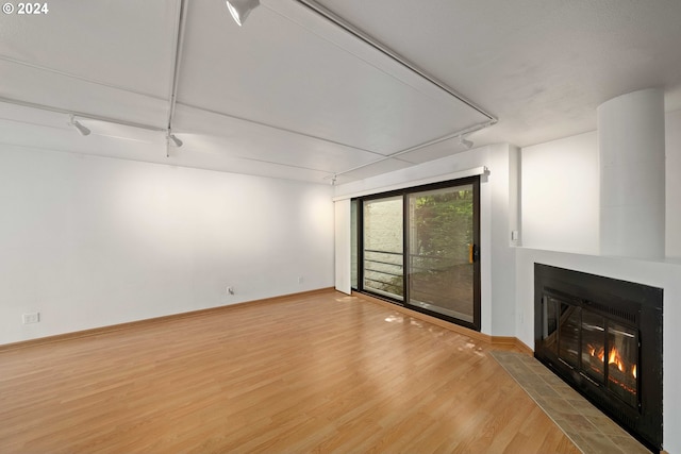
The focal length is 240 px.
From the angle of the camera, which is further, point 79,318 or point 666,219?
point 79,318

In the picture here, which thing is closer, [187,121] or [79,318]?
[187,121]

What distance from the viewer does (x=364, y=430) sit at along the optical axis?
1718 millimetres

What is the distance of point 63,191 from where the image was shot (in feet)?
10.8

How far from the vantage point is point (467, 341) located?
123 inches

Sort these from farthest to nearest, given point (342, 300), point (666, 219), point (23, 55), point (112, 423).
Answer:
point (342, 300) → point (666, 219) → point (112, 423) → point (23, 55)

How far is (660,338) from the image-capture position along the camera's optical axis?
5.18 ft

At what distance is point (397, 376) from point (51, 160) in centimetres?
520

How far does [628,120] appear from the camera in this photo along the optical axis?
1884 mm

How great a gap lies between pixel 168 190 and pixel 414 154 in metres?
4.07

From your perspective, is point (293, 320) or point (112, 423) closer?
point (112, 423)

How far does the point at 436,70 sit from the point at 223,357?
350 cm

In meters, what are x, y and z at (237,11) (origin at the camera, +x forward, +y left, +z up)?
(0.96, 0.42, 0.88)

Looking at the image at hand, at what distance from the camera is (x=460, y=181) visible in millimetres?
3436

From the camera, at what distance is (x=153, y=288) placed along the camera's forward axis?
12.7 feet

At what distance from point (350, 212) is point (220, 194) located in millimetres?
2739

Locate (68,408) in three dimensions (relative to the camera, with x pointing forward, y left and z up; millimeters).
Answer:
(1959, 2261, -1513)

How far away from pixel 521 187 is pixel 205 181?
504cm

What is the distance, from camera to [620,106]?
1914 millimetres

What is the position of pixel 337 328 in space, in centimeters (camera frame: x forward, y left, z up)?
(359, 4, -154)

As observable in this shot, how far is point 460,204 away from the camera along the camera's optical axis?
355 centimetres

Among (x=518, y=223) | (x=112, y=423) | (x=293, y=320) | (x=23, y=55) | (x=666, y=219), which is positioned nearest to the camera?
(x=23, y=55)

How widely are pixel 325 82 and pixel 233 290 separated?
416 centimetres
